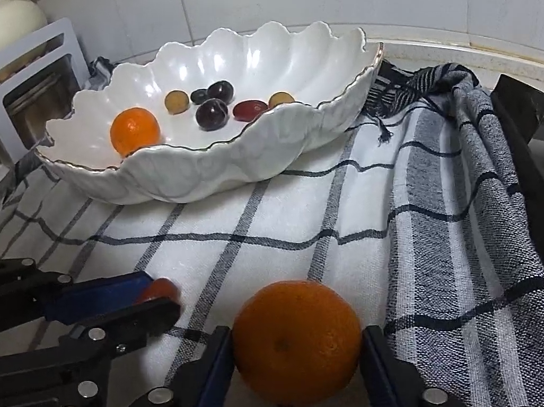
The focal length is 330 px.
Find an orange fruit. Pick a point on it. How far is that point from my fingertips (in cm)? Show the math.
Where the fingertips would meet: pixel (300, 335), depth: about 12.9 cm
Orange fruit: pixel (296, 334), depth: about 10.0 cm
Ahead = object depth - fingertip depth = 10.0 - 12.9 = -2.9 cm
Right of the fingertips: about -0.1 cm
Down from the fingertips: about -0.9 cm
Total distance = sqrt(ahead^2 + right^2 + down^2) = sqrt((-2.9)^2 + (-0.1)^2 + (-0.9)^2) = 3.0 cm
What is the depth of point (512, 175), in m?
0.13
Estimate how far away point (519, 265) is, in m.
0.10
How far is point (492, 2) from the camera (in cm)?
23.1
